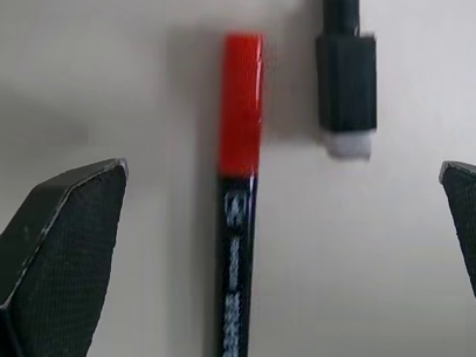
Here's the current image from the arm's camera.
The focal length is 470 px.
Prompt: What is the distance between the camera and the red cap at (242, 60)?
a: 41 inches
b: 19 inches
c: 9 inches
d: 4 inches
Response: d: 4 inches

